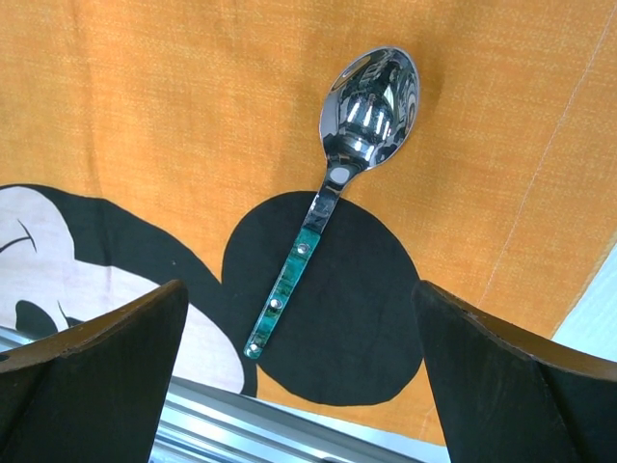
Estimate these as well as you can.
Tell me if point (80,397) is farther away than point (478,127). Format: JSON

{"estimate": false}

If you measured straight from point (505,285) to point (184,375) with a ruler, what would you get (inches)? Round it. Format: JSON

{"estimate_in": 10}

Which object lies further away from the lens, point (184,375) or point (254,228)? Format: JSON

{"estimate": "point (184,375)"}

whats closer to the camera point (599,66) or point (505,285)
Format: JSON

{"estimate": "point (599,66)"}

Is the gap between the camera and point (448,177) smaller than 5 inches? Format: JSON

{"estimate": false}

